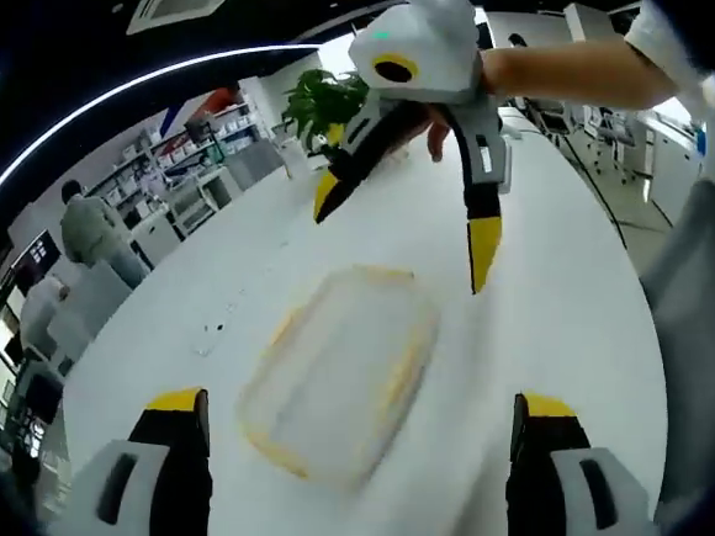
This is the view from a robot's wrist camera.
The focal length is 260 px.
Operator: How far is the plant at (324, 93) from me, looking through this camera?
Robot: About 523 millimeters.
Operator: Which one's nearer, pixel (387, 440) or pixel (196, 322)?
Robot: Pretty sure it's pixel (387, 440).
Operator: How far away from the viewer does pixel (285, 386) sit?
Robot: The depth is 256 millimeters.
